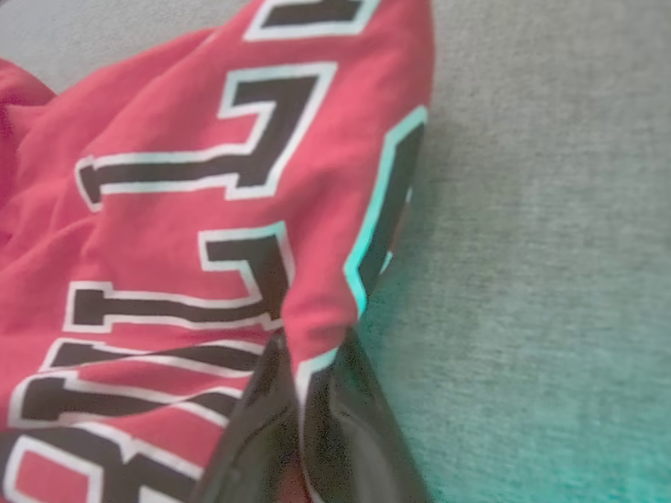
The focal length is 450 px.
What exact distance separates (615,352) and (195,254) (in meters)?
0.08

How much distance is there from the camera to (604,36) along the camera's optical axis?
0.11 meters

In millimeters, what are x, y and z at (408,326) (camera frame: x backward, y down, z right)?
(-97, 16, 16)

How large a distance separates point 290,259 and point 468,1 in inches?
3.86

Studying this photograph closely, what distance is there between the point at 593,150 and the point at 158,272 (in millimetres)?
97

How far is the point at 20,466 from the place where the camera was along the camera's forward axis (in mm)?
71

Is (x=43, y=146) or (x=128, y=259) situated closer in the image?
(x=128, y=259)

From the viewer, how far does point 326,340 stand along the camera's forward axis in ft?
0.27

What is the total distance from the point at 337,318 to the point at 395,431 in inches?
0.91

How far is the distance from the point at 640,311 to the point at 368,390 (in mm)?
51

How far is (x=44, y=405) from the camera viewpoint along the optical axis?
84 mm

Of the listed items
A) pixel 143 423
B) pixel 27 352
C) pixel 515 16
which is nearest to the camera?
pixel 143 423

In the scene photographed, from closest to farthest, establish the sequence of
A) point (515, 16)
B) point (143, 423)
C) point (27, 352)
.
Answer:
point (143, 423), point (27, 352), point (515, 16)

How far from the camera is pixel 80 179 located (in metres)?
0.11

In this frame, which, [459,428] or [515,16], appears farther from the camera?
[515,16]

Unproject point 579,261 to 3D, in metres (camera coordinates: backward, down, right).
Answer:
(-0.090, 0.002, 0.047)

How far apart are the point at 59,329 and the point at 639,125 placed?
13.8 centimetres

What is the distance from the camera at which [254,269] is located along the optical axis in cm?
9.1

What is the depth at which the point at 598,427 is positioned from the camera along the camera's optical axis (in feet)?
0.25

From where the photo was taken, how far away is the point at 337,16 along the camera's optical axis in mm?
91

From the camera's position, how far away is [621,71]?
0.11 metres

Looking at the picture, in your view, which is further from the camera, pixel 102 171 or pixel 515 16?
pixel 515 16

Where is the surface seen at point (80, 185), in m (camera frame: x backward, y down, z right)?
(-0.111, -0.017, -0.064)
